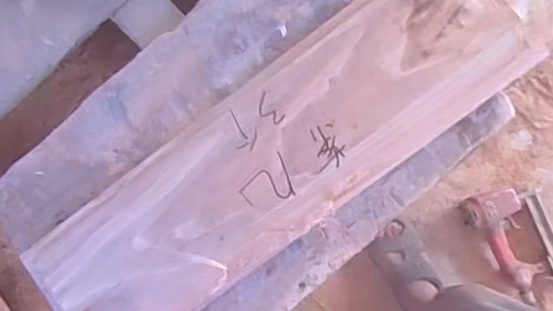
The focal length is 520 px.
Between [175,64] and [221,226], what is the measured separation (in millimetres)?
178

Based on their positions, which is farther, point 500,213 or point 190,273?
point 500,213

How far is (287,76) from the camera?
0.521m

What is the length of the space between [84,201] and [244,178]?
18.0cm

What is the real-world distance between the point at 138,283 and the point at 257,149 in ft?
0.591

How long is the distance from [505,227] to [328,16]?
83.3cm

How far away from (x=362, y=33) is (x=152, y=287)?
32.6cm

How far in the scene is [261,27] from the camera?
0.548 meters

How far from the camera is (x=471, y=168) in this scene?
1.232 meters

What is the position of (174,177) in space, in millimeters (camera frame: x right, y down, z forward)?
(-103, 22, 520)

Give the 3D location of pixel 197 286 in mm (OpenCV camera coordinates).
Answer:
(-79, 130, 515)

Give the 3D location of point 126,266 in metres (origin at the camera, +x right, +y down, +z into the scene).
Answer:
(-0.150, 0.111, 0.514)

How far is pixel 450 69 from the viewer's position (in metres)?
0.522

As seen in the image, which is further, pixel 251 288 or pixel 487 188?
pixel 487 188

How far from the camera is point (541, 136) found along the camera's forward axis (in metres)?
1.234

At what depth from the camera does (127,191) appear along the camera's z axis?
1.736ft

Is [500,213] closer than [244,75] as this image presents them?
No

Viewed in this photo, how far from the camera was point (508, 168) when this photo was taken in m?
1.235

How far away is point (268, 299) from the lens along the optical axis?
1.767 feet

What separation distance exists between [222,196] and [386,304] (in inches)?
33.33

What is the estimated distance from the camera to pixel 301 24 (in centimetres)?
54.8
